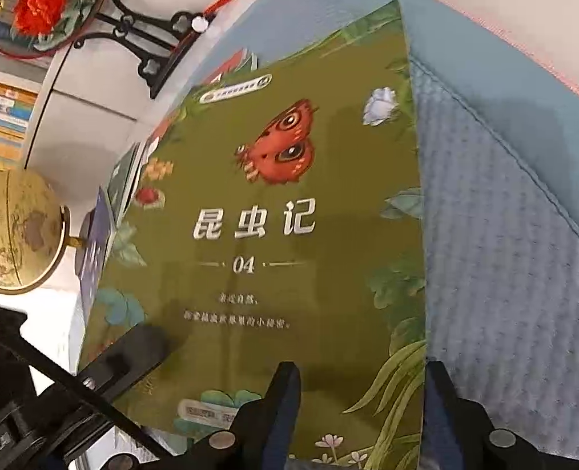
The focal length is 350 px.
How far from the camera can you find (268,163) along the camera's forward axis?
0.18 metres

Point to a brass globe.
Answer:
(15,233)

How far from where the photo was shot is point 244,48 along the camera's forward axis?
10.76 inches

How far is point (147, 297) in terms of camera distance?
0.18 meters

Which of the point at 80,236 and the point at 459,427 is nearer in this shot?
the point at 459,427

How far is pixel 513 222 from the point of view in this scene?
0.10 m

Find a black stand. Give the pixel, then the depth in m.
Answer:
[155, 71], 0.469 m

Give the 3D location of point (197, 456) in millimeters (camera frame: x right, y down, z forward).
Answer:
(-24, 50, 69)

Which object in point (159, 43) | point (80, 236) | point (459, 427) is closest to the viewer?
point (459, 427)

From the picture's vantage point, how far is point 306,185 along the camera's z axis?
6.40 inches

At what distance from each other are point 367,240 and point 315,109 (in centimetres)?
8.2

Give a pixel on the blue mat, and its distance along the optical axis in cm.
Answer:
[552, 307], 8.5 cm

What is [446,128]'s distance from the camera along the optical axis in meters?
0.13

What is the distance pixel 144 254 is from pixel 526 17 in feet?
0.77

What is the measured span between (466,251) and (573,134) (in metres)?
0.06

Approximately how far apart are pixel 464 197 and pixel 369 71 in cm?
8.8

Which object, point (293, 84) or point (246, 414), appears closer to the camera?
point (246, 414)

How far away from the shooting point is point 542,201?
0.09 meters

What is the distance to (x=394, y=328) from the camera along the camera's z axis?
0.392 feet

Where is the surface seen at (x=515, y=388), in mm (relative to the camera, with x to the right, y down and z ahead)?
(70, 47, 86)
